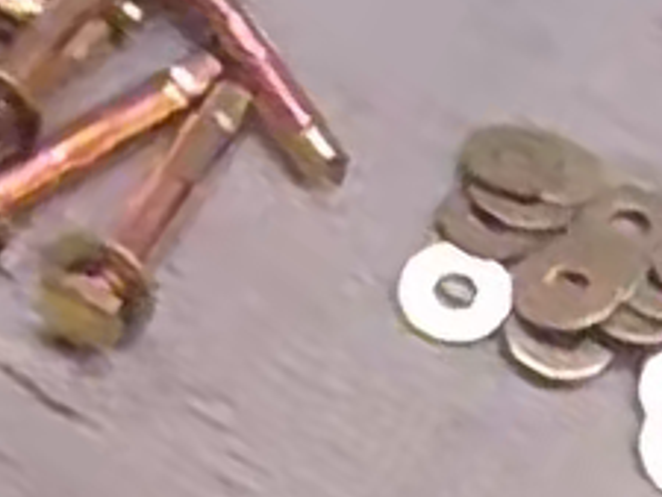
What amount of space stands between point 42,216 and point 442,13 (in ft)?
0.34

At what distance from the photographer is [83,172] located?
1.055 ft

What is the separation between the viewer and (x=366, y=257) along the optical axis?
1.069ft

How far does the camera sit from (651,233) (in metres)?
0.33

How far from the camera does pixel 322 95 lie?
34.4 cm

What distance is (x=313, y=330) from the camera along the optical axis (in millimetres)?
314

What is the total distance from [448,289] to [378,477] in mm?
45

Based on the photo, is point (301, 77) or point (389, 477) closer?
point (389, 477)

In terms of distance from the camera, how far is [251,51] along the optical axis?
0.34 m

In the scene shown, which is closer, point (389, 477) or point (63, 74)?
point (389, 477)

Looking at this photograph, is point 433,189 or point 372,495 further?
point 433,189

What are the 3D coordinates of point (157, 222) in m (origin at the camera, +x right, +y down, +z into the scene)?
(-0.032, -0.005, 0.320)

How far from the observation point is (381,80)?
350mm

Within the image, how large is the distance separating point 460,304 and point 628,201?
0.04 metres

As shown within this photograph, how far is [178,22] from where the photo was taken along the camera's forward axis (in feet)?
1.15

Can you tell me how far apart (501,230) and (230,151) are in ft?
0.18

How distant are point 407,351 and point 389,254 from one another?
2.2cm

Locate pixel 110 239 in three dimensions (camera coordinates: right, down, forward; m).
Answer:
(-0.040, -0.002, 0.315)

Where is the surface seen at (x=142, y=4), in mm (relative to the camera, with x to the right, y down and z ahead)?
(-37, -49, 349)

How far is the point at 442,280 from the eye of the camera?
0.33 metres
